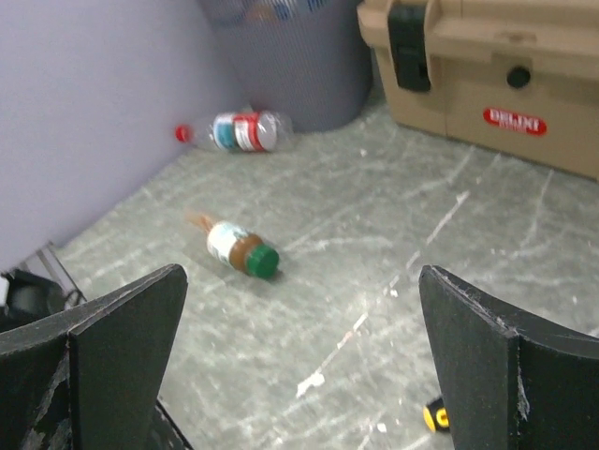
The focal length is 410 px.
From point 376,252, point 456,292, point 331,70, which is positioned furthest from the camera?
point 331,70

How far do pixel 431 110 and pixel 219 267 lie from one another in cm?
36.9

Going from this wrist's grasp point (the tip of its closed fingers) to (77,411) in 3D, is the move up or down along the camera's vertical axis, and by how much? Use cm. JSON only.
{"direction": "down", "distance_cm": 2.0}

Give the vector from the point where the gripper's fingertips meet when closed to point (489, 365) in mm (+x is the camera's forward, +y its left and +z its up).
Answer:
(-62, -41, -13)

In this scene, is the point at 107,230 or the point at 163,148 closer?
the point at 107,230

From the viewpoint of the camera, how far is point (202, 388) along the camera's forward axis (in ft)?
1.467

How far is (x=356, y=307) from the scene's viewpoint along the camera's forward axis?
1.492 feet

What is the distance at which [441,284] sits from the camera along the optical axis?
12.2 centimetres

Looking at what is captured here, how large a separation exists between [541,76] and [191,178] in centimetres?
54.6

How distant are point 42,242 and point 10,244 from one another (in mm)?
45

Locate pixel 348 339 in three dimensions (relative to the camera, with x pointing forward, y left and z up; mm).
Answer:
(432, -53, -122)

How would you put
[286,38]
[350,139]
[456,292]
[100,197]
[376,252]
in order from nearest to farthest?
[456,292]
[376,252]
[286,38]
[350,139]
[100,197]

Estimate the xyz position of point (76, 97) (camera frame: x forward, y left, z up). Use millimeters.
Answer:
(650, 351, 200)

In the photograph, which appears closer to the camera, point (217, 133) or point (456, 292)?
point (456, 292)

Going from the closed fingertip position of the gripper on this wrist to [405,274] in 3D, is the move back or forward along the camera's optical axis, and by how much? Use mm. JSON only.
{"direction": "forward", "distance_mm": 314}

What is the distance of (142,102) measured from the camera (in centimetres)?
71.9

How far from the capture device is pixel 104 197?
0.741 metres

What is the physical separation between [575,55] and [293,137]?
441 mm

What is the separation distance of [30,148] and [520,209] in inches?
27.73

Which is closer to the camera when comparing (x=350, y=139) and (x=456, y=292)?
(x=456, y=292)

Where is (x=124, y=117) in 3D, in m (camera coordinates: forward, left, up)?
(0.709, 0.301, 0.184)

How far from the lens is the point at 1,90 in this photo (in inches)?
23.04

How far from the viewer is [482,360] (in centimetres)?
9.1

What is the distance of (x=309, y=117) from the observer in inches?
26.65

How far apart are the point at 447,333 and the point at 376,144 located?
54.5 centimetres

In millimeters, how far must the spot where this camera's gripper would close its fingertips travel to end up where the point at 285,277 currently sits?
368

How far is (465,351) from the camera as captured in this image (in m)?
0.102
